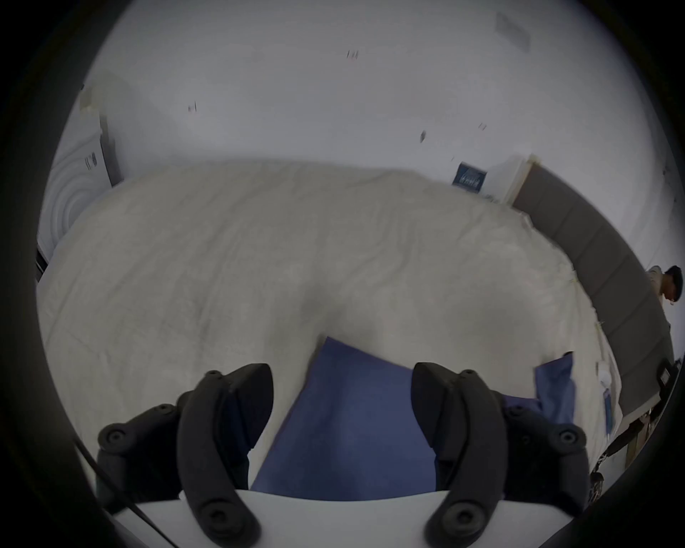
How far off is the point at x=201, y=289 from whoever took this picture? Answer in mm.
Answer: 241 millimeters
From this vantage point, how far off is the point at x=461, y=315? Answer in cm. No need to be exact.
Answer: 28 centimeters
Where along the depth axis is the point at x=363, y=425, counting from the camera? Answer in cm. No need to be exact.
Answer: 17 centimeters
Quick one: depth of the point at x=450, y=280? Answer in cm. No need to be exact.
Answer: 33 centimeters
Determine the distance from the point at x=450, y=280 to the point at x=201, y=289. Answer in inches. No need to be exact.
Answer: 16 inches
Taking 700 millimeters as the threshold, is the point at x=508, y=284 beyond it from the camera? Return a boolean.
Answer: false
